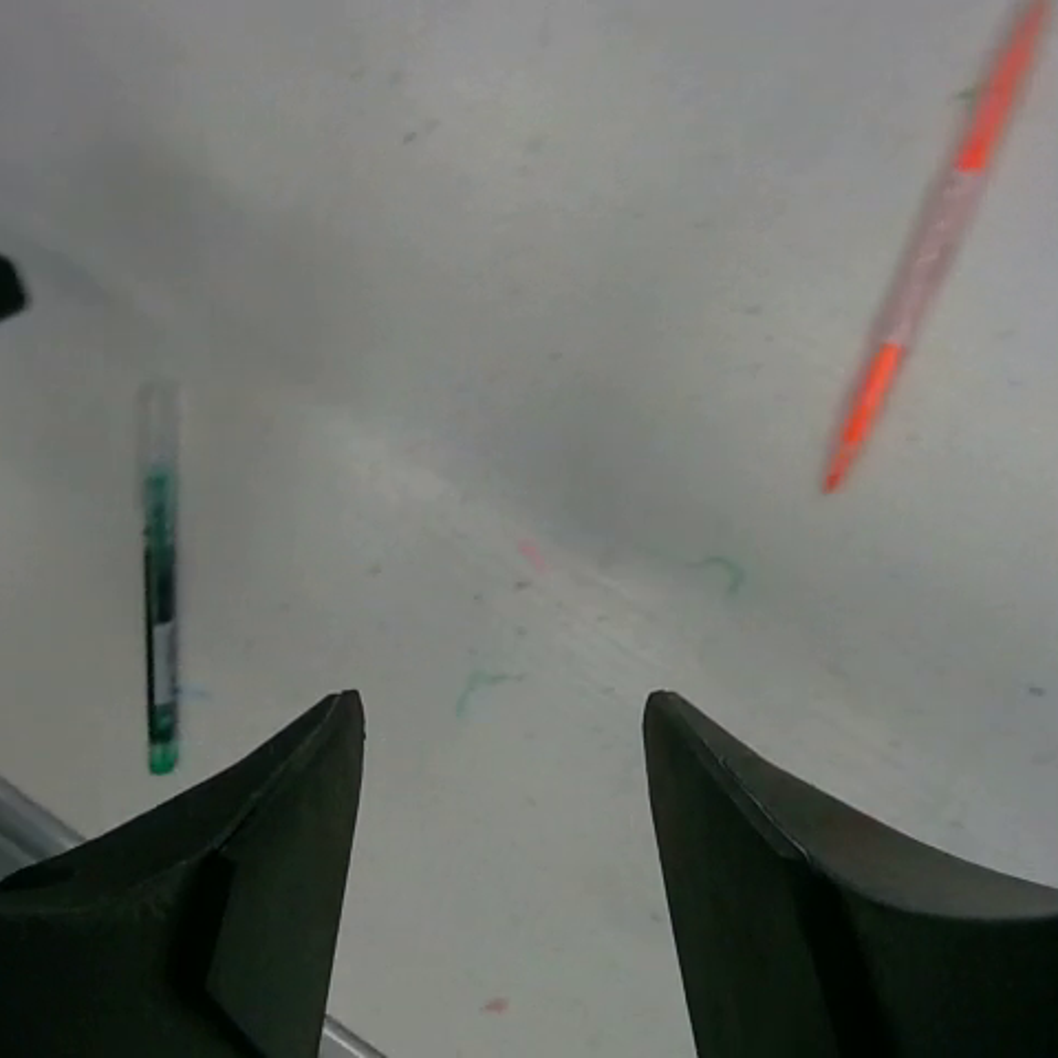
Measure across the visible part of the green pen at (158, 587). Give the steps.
True size ≈ 14.5 cm
Opposite edges: (158, 382), (158, 772)
Size in the image = 772 − 382 = 390 px
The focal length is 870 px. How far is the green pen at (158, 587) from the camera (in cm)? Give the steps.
Distance from the camera = focal length × true size ÷ size in the image = 870 × 14.5 ÷ 390 = 32.3 cm
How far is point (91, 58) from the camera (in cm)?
28.0
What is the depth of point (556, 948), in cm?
30.3
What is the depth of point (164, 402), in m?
0.296
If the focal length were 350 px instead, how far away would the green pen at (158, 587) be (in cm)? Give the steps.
Distance from the camera = focal length × true size ÷ size in the image = 350 × 14.5 ÷ 390 = 13.0 cm
